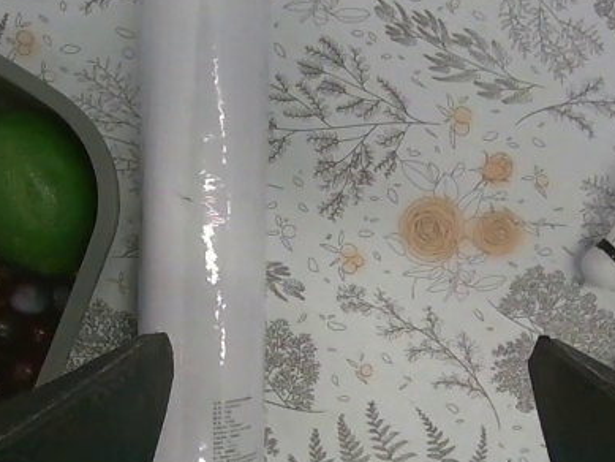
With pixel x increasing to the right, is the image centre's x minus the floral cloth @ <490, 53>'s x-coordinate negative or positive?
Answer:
negative
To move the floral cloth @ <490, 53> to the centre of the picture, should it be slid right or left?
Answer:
left
